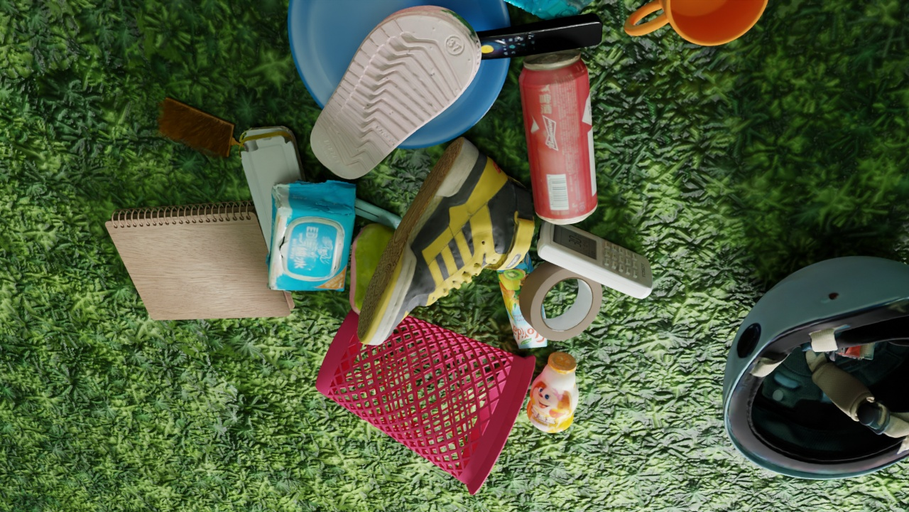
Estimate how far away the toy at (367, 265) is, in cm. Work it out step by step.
Opposite edges: (388, 226), (352, 309)
True size across the view ~ 10.5 cm
Apparent size = sqrt((388 - 352)**2 + (309 - 226)**2) = 90 px
Focal length ~ 650 px
Depth = focal length * true size / apparent size = 650 * 10.5 / 90 = 75.8 cm
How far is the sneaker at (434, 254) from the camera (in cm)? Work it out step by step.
Opposite edges: (479, 150), (363, 344)
True size across the view ~ 24.2 cm
Apparent size = sqrt((479 - 363)**2 + (344 - 150)**2) = 226 px
Depth = focal length * true size / apparent size = 650 * 24.2 / 226 = 69.6 cm
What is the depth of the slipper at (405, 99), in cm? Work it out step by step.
Opposite edges: (319, 161), (460, 19)
True size across the view ~ 19.5 cm
Apparent size = sqrt((460 - 319)**2 + (161 - 19)**2) = 200 px
Depth = focal length * true size / apparent size = 650 * 19.5 / 200 = 63.4 cm
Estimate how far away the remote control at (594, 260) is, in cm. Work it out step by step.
Opposite edges: (539, 235), (652, 282)
True size across the view ~ 13.7 cm
Apparent size = sqrt((652 - 539)**2 + (282 - 235)**2) = 122 px
Depth = focal length * true size / apparent size = 650 * 13.7 / 122 = 73.0 cm
